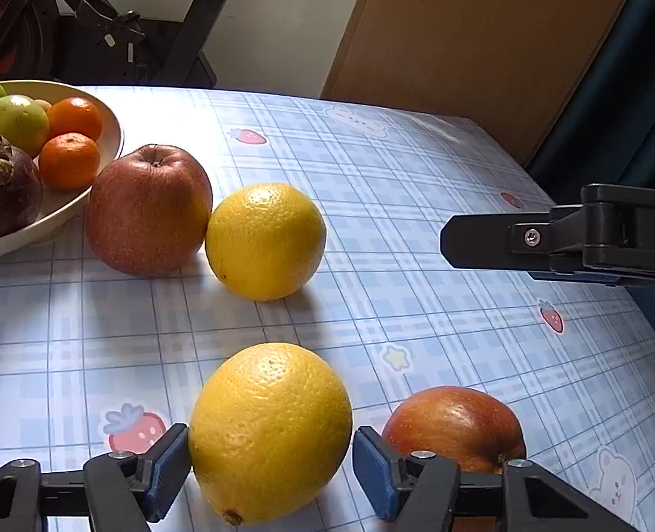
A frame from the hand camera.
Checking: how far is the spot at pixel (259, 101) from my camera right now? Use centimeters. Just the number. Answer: 39.3
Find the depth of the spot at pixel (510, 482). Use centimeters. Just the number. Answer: 8.1
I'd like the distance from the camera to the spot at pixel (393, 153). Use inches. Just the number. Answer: 15.7
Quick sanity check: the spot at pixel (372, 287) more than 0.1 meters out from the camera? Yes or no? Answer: yes
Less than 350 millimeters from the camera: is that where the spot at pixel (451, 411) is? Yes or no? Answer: yes
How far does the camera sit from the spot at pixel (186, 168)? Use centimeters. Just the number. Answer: 19.2
